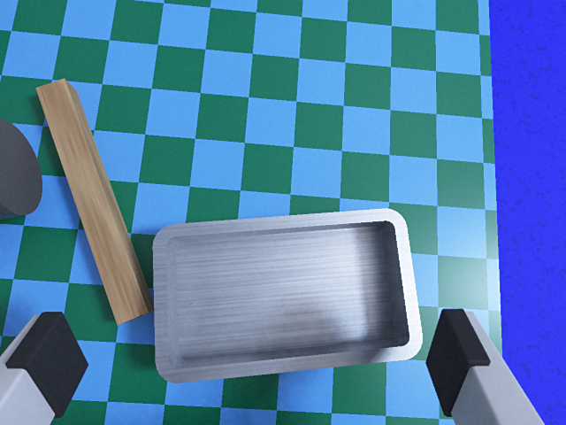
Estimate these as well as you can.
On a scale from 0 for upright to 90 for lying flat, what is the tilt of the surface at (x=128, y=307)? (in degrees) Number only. 90
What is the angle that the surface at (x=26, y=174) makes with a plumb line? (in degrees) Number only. 0
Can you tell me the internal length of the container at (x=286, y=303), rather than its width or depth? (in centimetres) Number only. 8
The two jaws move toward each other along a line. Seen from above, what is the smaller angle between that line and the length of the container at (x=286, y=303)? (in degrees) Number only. 4
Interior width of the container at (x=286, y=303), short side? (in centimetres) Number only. 4
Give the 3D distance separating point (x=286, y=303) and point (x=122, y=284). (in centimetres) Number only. 6
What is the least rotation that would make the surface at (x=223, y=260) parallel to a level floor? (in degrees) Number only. 0
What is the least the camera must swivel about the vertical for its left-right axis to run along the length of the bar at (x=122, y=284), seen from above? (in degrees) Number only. 67
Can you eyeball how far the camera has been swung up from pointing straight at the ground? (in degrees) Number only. 11
